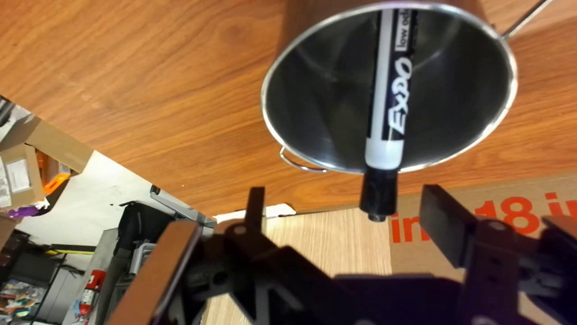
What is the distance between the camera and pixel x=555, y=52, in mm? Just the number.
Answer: 176
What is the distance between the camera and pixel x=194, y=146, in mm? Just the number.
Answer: 301
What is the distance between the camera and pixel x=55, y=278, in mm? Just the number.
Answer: 3808
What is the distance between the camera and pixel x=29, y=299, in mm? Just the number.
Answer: 3566
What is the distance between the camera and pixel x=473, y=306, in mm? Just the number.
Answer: 74
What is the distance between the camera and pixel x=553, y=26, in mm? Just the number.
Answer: 165
